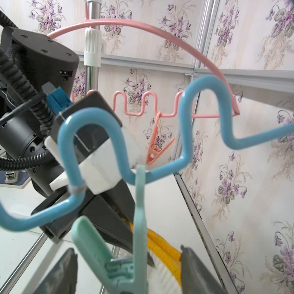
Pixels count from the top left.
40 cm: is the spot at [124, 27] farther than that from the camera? Yes
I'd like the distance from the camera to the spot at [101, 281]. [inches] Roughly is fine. 4 in
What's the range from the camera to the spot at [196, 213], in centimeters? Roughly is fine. 61 cm
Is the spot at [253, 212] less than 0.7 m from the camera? Yes
